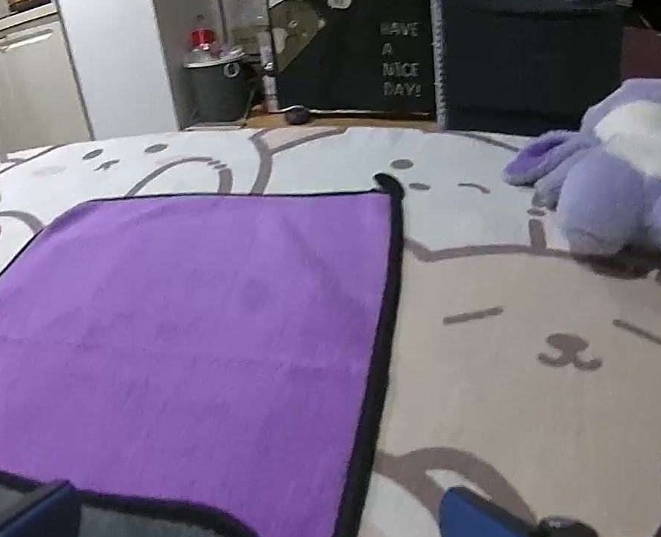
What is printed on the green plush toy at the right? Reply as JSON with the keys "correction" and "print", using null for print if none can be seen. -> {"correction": "The plush toy is light purple and white, not green.", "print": null}
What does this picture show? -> A cloth with dark edging lies on a surface covered in cartoon animal faces, with a plush toy to the right and a room in the background.
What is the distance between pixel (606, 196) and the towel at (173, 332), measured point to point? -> roughly 27.4 cm
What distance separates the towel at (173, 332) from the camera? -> roughly 29.9 cm
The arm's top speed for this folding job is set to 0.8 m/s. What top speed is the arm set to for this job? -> The arm's top speed is set to 0.8 m/s.
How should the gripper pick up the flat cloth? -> Pinch a corner and lift gently.
